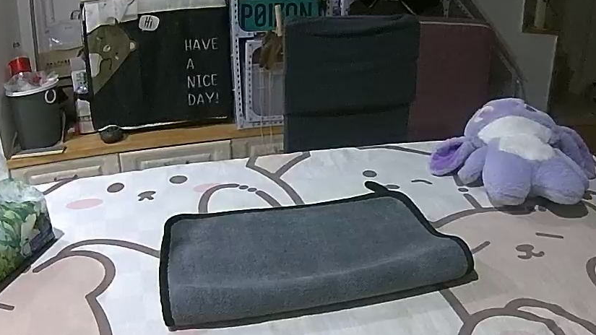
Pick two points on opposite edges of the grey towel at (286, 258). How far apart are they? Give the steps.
Real size ≈ 29.7 cm
Edge pixels: (160, 276), (452, 236)
Size in pixels = √((452 − 160)² + (276 − 236)²) = 295 px
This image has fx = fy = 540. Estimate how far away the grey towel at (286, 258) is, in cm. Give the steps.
Depth = focal length × real size ÷ size in pixels = 540 × 29.7 ÷ 295 = 54.4 cm
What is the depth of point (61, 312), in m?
0.470
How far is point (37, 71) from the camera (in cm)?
201.1
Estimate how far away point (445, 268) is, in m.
0.516
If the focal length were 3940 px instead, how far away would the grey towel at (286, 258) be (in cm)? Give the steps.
Depth = focal length × real size ÷ size in pixels = 3940 × 29.7 ÷ 295 = 396.7 cm
